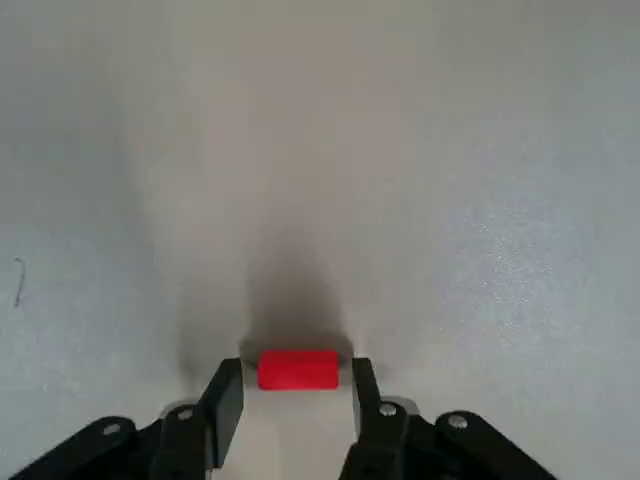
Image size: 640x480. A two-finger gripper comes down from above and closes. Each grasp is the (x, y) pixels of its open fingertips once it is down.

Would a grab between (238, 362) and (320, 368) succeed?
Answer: No

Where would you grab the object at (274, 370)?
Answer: [[298, 326], [298, 401]]

